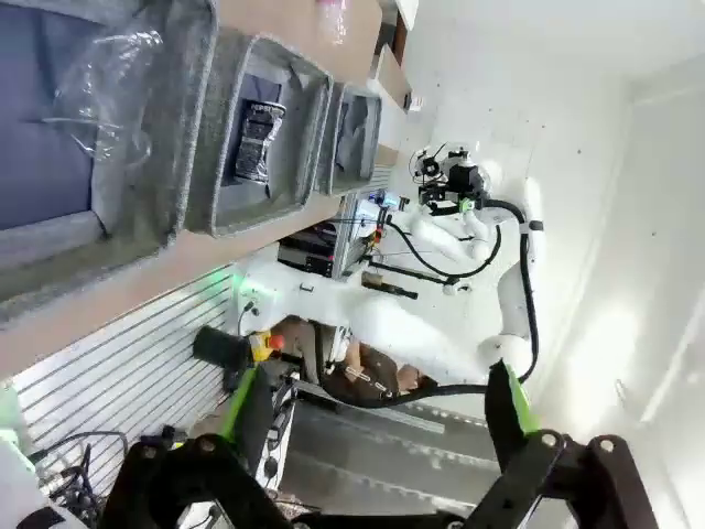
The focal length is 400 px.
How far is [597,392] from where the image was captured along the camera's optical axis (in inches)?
94.86

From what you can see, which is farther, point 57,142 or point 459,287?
point 459,287

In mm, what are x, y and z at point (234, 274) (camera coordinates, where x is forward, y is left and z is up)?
(908, 286, -10)

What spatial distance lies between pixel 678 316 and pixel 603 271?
139.2 cm

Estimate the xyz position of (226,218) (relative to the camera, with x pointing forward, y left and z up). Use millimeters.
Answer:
(488, 165, 66)

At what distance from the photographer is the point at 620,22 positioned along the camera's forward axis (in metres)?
2.38

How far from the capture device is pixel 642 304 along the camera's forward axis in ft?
7.11

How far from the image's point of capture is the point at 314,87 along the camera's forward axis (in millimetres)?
578

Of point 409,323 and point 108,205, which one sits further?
point 409,323

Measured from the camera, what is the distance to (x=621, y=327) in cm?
237.6

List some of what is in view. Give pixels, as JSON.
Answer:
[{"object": "bottle", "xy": [328, 12]}]

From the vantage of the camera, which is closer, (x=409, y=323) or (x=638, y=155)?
(x=409, y=323)

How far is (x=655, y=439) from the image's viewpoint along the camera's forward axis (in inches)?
59.60

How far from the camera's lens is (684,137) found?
6.373ft

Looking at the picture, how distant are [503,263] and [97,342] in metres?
3.54

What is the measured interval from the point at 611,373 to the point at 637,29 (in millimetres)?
2870

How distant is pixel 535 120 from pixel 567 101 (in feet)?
1.31

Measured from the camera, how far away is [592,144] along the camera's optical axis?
323.4 cm
